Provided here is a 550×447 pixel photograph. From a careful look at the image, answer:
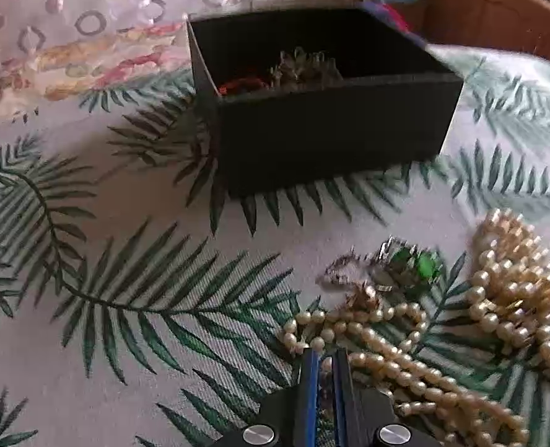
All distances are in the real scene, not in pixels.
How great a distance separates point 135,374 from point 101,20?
201.0cm

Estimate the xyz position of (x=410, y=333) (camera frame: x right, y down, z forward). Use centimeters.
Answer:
(5.3, 4.3, 13.9)

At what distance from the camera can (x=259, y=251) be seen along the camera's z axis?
0.17 meters

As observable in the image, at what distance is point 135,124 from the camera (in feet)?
0.80

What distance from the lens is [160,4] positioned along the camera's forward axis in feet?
5.43

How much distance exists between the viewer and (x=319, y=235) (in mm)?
174

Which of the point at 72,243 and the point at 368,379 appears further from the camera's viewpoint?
the point at 72,243

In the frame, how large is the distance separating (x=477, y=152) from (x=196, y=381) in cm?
21.1

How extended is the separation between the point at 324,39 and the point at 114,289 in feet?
0.73

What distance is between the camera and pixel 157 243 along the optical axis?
0.17m

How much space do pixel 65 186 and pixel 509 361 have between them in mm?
249

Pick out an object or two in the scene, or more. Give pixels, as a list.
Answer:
- pearl necklace (419, 369)

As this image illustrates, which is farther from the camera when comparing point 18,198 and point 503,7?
point 503,7

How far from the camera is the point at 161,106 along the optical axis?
0.837 feet

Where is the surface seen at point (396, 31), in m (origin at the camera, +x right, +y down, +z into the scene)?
(0.074, -0.127, 0.216)

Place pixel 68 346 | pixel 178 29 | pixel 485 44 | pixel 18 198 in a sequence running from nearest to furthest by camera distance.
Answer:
pixel 68 346
pixel 18 198
pixel 178 29
pixel 485 44

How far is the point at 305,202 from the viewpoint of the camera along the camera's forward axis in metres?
0.19

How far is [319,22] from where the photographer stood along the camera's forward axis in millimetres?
251
